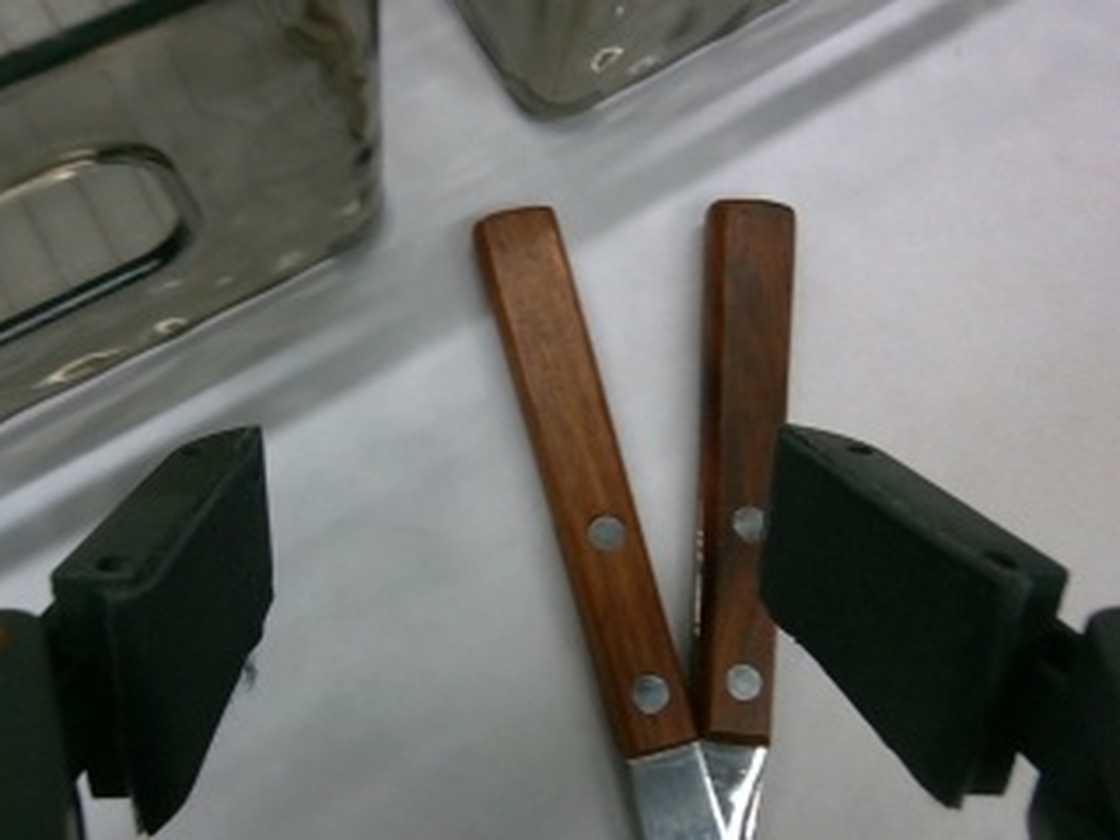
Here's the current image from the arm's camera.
Question: How broad is the wooden handle at (x=516, y=236) in cm? Answer in JSON.
Answer: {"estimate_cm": 1.3}

